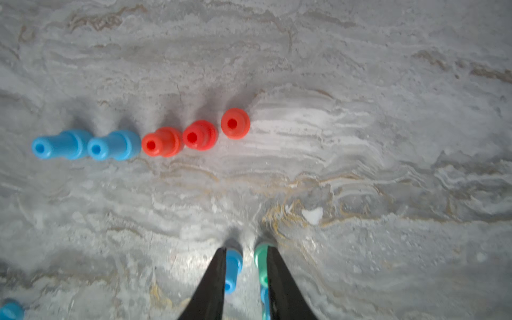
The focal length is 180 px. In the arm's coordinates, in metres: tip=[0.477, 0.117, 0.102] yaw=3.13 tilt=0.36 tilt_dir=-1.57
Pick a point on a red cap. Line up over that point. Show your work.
Red cap: pixel (235, 122)
Where the gripper would land: (250, 199)
Offset right in the image ≈ -0.012 m
Offset up in the image ≈ 0.070 m
Image right, in the arm's axes = (cos(yaw), sin(yaw)) = (cos(3.13), sin(3.13)) = (-1.000, 0.012)
Image up, in the arm's axes = (-sin(yaw), cos(yaw)) = (-0.012, -1.000)
Move = offset right × image right + offset up × image up = -0.012 × (-1.000, 0.012) + 0.070 × (-0.012, -1.000) = (0.011, -0.070) m
Target = tip + move = (0.477, 0.117) + (0.011, -0.070) = (0.488, 0.047) m
Length of the move = √(0.011² + (-0.070)²) = 0.071 m
Lined up to begin with (within 0.02 m)? 0.071 ≥ 0.02, so no
